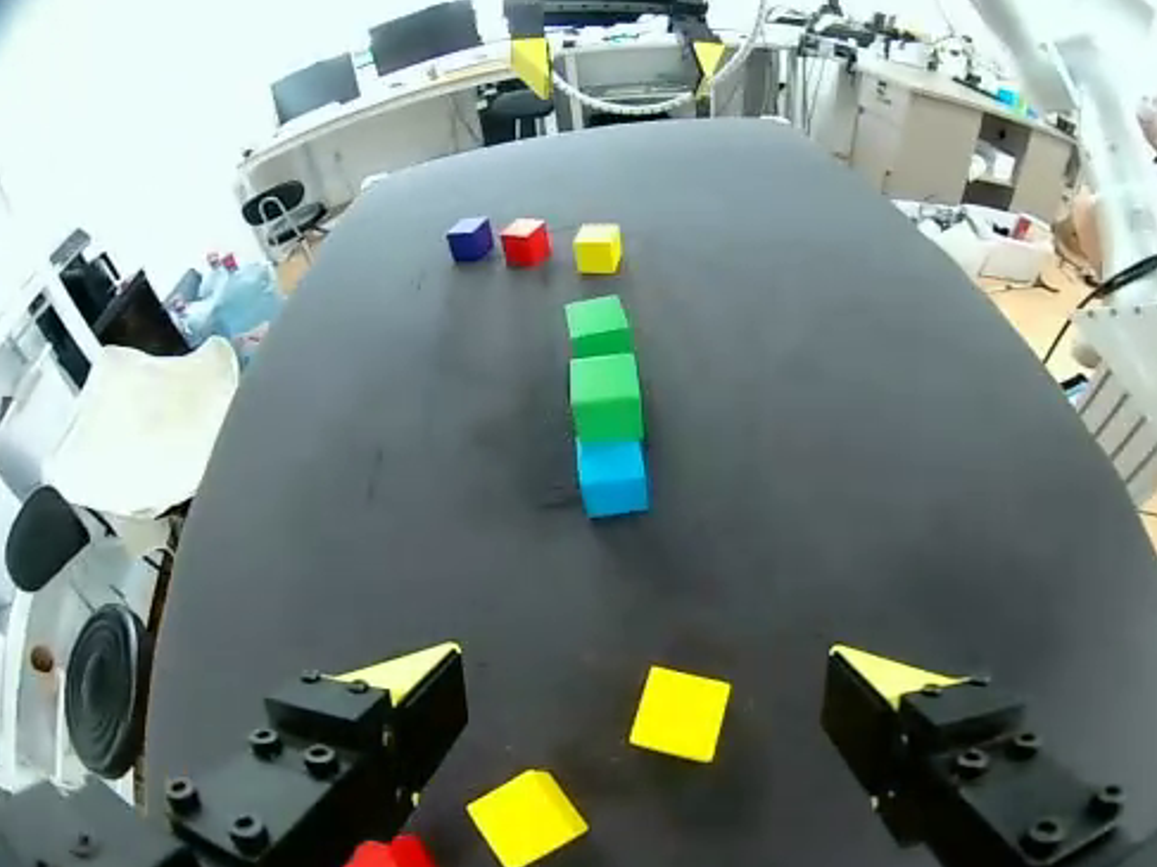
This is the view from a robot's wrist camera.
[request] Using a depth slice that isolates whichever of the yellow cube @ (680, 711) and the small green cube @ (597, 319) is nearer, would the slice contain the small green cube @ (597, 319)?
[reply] no
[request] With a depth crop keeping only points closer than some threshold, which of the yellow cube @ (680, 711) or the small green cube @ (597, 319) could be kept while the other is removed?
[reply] the yellow cube
